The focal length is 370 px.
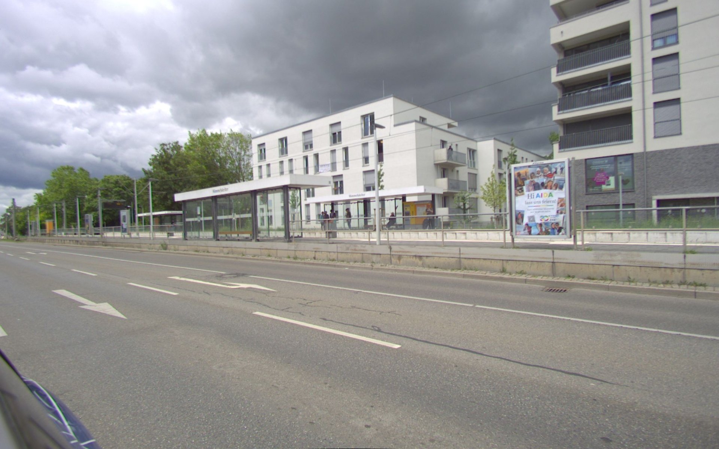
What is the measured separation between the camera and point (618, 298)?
698 cm

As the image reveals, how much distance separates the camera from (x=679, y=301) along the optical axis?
662 cm

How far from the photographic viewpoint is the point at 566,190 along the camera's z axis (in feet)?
28.6

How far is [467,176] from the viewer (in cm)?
4569

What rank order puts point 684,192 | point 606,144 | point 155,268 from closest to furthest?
point 155,268, point 684,192, point 606,144

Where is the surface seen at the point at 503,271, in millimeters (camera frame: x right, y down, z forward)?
(3852, 1214, 9657)

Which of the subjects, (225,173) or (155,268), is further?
(225,173)

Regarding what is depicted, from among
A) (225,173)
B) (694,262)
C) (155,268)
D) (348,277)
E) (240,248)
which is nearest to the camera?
(694,262)

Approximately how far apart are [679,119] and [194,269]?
2988cm

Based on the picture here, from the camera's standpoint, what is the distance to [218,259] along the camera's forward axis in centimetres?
1695

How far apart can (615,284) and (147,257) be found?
18.8 m

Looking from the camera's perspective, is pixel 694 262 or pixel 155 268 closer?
pixel 694 262

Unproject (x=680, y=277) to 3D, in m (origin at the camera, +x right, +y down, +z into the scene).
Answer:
(6.54, 1.06, 7.47)

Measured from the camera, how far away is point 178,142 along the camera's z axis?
5645cm

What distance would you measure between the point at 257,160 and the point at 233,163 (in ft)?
39.5

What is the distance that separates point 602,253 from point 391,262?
574 cm

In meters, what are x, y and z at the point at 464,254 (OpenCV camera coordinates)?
(3.09, 0.85, 10.46)

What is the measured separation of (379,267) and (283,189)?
611cm

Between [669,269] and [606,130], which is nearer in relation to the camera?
[669,269]

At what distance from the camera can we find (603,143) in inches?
1052

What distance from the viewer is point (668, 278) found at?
24.9 ft

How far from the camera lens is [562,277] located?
336 inches

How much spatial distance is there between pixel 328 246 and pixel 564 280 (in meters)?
7.97
